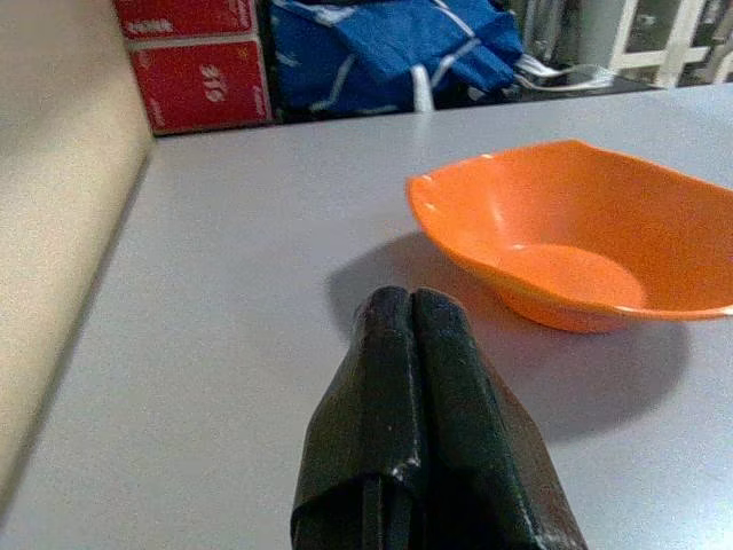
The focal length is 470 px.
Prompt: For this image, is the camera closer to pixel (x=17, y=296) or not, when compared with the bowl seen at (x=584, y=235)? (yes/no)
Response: yes

